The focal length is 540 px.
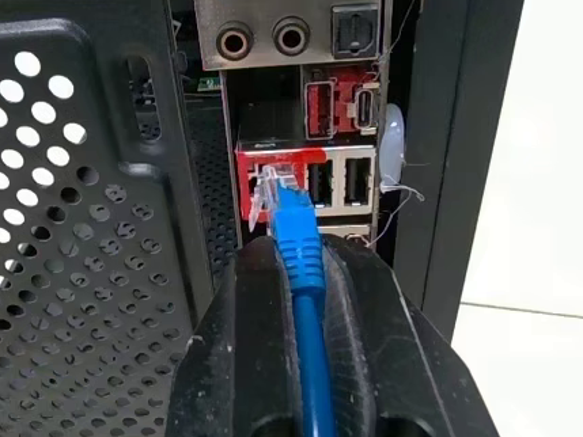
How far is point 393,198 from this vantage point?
132 millimetres

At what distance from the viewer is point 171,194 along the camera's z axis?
12.3 cm

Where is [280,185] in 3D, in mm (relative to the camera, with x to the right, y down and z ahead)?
(-2, -7, 115)

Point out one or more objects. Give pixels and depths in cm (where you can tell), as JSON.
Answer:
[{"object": "port", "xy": [254, 177], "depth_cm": 12.5}, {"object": "blue ethernet cable", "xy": [299, 273]}]

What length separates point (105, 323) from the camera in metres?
0.15

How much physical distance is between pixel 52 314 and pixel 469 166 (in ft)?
0.38

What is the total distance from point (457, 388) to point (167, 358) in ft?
0.36

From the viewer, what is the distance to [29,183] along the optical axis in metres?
0.12

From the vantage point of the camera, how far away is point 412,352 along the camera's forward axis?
67mm

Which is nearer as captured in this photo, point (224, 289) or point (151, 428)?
point (224, 289)

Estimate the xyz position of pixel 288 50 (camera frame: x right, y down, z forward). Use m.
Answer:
(-0.001, -0.033, 0.106)

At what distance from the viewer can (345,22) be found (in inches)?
4.11

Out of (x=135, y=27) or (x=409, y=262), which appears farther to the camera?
(x=409, y=262)

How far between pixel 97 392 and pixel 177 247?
0.220 ft

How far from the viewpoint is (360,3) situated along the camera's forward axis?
0.341 feet

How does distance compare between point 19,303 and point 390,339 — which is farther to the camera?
point 19,303

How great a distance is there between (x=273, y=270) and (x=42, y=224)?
2.87 inches

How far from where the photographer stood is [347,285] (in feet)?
0.25
